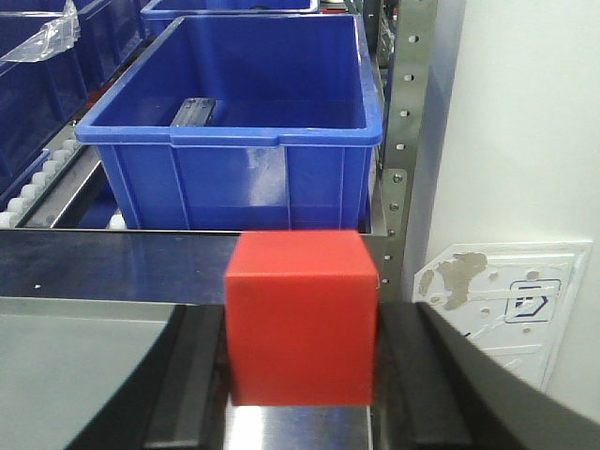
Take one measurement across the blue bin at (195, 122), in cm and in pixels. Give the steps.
Actual span ~ 35.1 cm
Edges: (80, 122), (380, 122)
Span in pixels = 380 - 80 = 300 px
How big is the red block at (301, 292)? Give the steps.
Actual span ~ 4.2 cm
Edges: (301, 232), (301, 404)
Span in pixels = 404 - 232 = 172 px
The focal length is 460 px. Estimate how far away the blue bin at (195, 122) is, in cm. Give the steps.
Depth = focal length * actual span / span in pixels = 460 * 35.1 / 300 = 53.8 cm
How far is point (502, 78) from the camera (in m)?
0.71
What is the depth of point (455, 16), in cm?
70.8
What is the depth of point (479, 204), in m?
0.81
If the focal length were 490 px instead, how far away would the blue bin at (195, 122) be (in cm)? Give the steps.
Depth = focal length * actual span / span in pixels = 490 * 35.1 / 300 = 57.3 cm
